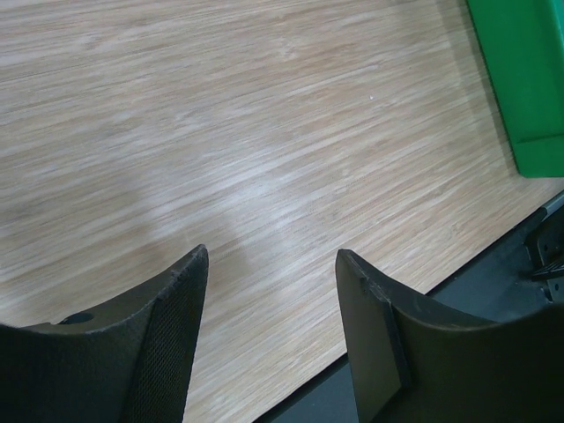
is the spot at pixel column 448, row 257 closer than 16 centimetres to the camera
a. Yes
b. No
Answer: b. No
is the spot at pixel column 305, row 254 closer than 10 centimetres to the camera
a. No
b. Yes
Answer: a. No
is the spot at pixel column 312, row 388 closer than 8.7 centimetres to the camera
a. Yes
b. No
Answer: b. No
